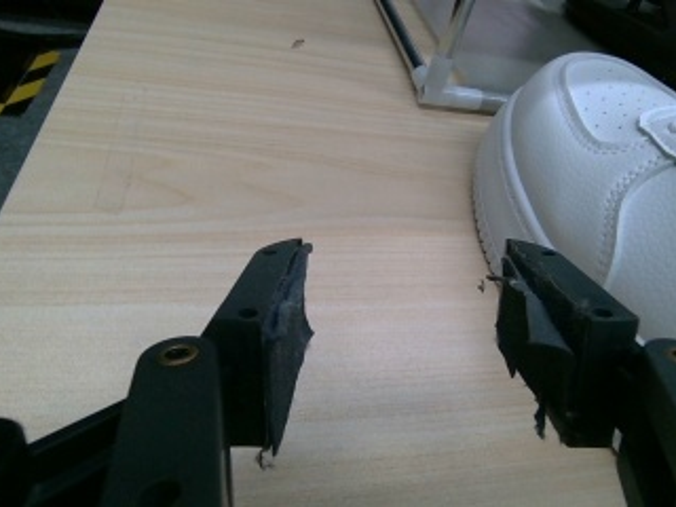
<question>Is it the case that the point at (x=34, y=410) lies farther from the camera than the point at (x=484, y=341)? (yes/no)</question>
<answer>No</answer>
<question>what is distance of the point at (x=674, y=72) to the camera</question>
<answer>It's about 31.6 centimetres away.</answer>
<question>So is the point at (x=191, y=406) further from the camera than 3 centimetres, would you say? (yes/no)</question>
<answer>Yes</answer>
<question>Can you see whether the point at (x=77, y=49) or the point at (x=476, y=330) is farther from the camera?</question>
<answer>The point at (x=77, y=49) is further.</answer>
